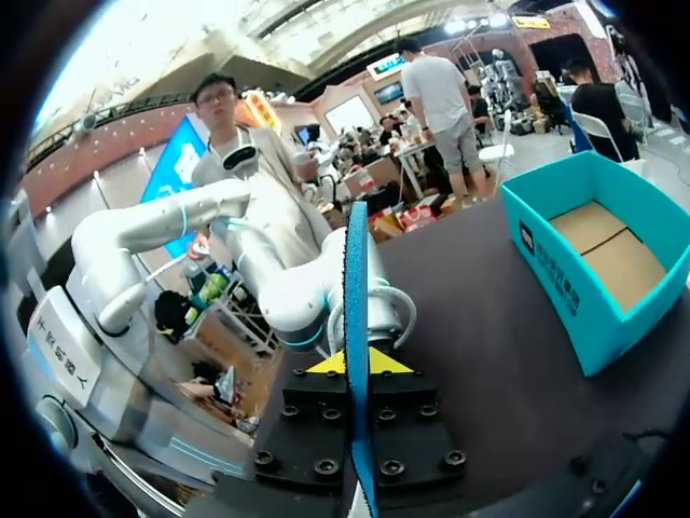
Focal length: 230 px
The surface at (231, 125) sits 67.5cm from the camera.
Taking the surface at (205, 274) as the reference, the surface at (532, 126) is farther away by 94.0cm.
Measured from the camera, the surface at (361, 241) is 9.8cm away.
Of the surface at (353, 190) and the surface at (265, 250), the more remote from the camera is the surface at (353, 190).
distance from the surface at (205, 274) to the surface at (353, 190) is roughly 175.9cm
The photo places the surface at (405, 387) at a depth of 7.5cm.
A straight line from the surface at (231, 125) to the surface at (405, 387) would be 100.9cm long.
